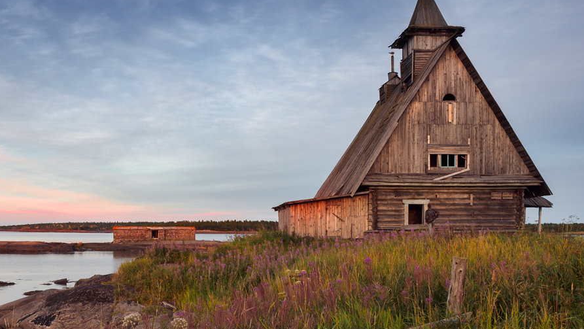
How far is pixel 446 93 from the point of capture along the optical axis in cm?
2036

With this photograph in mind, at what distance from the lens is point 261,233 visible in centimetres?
2165

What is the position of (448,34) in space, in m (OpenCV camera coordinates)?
(8.09, -6.72, 24.21)

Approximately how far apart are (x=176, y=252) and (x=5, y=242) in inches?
1733

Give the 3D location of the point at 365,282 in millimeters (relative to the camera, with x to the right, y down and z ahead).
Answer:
(1121, 1817, 6924)

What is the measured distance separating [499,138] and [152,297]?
1660 cm

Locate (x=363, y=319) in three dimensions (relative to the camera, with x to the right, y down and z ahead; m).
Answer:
(0.76, 1.65, 4.79)

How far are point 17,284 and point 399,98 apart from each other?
853 inches

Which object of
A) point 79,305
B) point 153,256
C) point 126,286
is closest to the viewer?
point 79,305

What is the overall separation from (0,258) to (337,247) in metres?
37.6

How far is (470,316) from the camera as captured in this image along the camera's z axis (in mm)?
5109

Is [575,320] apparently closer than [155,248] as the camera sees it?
Yes

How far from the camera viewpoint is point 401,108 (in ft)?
64.5

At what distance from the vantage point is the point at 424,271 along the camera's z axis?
642cm

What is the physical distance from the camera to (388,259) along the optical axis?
8078 millimetres

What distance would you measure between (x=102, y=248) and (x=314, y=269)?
150 ft

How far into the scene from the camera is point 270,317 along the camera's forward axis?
4.77 meters

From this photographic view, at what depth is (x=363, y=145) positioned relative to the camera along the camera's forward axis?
76.9 feet

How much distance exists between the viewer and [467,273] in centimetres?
690

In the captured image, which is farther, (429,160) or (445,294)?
(429,160)

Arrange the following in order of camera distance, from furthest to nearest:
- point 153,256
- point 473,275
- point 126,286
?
point 153,256
point 126,286
point 473,275

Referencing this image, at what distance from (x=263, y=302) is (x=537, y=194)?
819 inches

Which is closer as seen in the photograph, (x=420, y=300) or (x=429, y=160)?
(x=420, y=300)
